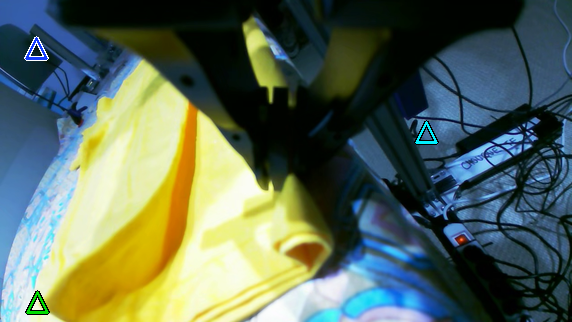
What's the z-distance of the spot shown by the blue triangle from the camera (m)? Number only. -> 1.334
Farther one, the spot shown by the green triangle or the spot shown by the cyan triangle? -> spot shown by the cyan triangle
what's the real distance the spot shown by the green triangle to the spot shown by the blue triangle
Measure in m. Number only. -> 1.710
